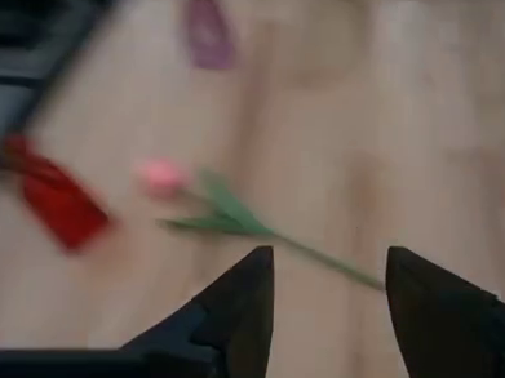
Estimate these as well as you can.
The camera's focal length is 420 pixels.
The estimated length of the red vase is 11.2 centimetres.
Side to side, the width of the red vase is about 4.4 centimetres.
